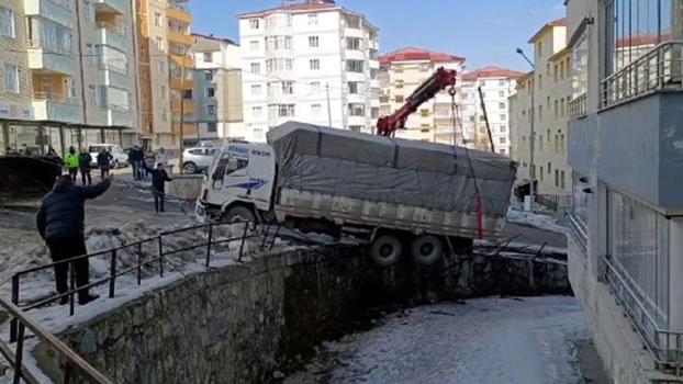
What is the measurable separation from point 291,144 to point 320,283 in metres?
3.64

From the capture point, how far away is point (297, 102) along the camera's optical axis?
79.7 m

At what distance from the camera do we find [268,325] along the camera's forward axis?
14.9 metres

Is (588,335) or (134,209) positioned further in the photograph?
(134,209)

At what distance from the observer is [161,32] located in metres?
63.5

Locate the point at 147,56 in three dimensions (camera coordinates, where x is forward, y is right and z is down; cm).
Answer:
(6059, -1647, -1153)

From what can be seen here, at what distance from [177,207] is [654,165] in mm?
20677

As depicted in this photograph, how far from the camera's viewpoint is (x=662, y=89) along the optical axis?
6559mm

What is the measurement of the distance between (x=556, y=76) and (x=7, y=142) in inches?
1294

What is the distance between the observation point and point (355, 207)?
17.7 m

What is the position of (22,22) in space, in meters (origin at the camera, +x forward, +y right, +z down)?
(35.03, -15.68, -8.34)

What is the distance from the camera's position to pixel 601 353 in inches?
427

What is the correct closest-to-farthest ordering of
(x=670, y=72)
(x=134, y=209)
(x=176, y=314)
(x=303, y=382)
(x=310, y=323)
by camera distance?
(x=670, y=72) < (x=176, y=314) < (x=303, y=382) < (x=310, y=323) < (x=134, y=209)

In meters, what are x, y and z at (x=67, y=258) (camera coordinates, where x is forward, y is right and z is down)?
(8.78, -3.37, 0.82)

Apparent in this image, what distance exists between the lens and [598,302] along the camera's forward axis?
10.7 meters

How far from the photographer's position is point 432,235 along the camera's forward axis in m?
18.5

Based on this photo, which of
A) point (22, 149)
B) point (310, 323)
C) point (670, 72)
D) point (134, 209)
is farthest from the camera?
point (22, 149)

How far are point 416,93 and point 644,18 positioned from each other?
15.5 m

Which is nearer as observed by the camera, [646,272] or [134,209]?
[646,272]

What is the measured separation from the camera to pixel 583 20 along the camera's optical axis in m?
12.9

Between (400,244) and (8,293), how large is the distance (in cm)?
1079

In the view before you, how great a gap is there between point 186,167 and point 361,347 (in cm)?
2604

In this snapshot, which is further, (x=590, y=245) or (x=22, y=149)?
(x=22, y=149)
